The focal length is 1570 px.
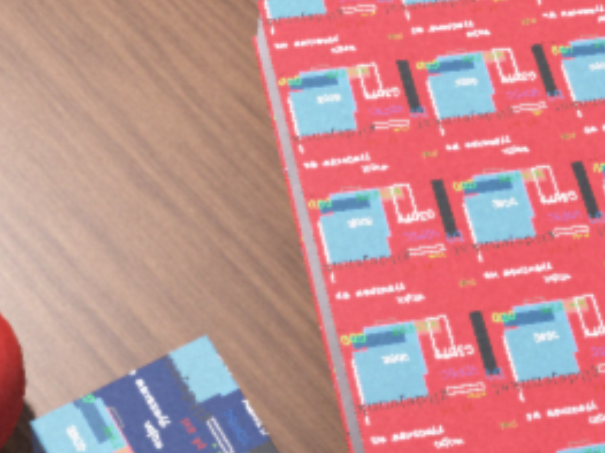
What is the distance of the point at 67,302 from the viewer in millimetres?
629

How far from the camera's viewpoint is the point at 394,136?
0.650m

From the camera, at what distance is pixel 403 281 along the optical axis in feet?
2.026

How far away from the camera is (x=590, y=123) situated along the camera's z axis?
0.664 m

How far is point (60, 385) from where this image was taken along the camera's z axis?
611 mm
